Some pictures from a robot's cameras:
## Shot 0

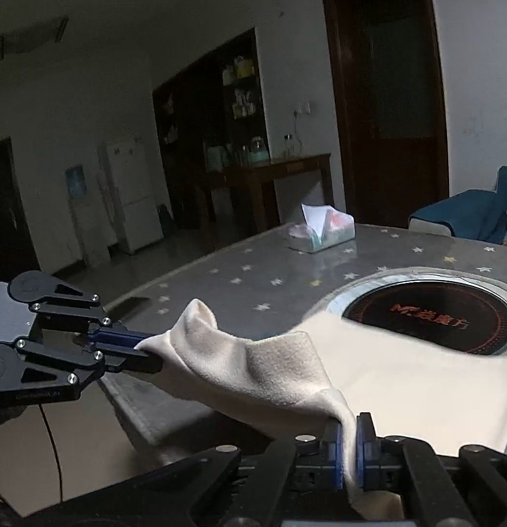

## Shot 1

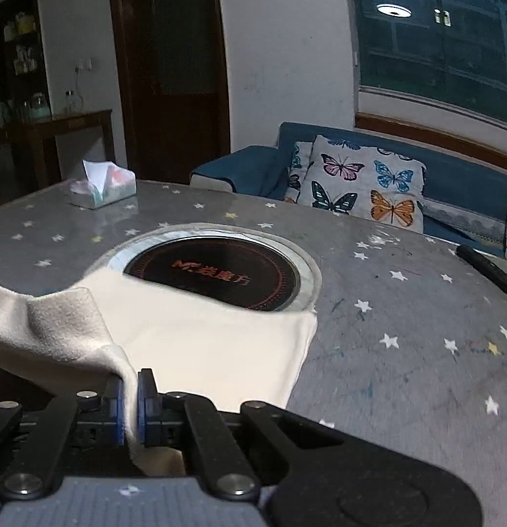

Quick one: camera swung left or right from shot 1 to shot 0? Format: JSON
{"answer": "left"}
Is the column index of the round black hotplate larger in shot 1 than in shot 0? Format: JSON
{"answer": "no"}
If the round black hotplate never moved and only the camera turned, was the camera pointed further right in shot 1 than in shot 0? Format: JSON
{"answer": "yes"}
